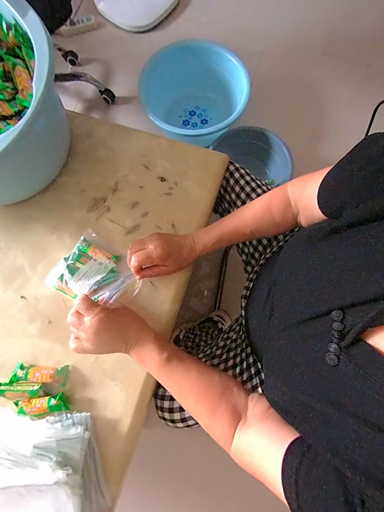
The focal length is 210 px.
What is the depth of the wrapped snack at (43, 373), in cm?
36.1
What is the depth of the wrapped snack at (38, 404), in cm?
35.2
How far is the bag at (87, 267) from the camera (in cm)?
37.4
